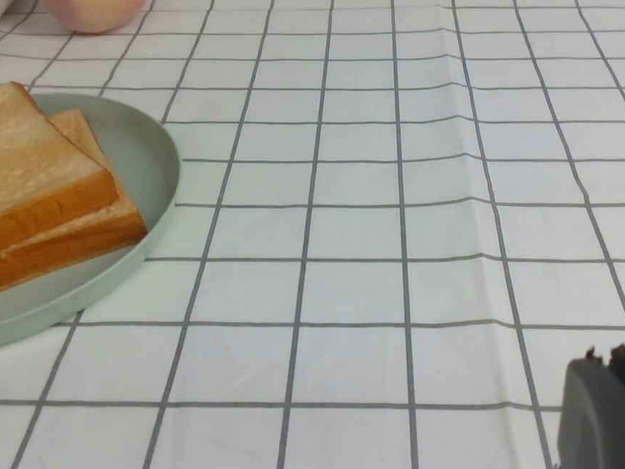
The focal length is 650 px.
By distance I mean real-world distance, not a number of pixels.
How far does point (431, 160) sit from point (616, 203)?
0.325 ft

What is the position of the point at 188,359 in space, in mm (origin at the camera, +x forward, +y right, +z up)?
(273, -51, -52)

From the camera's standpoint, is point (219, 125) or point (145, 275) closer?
point (145, 275)

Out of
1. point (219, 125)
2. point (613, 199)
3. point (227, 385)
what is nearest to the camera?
point (227, 385)

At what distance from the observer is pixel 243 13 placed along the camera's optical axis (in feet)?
1.713

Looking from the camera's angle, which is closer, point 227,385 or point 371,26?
point 227,385

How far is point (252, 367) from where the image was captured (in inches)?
10.52

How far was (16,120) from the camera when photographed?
13.74 inches

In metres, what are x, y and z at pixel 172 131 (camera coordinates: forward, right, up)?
(0.403, -0.084, 0.062)

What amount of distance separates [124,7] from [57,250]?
0.250 metres

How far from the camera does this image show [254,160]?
376 mm

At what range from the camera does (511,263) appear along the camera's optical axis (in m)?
0.300

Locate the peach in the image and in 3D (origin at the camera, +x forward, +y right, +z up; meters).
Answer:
(93, 3), at (0.476, -0.154, 0.162)

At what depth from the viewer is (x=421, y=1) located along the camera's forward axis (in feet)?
1.707

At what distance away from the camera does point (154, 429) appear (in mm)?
250

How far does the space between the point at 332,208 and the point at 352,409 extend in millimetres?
121

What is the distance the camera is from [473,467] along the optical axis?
0.227 meters

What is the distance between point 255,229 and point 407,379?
0.382ft
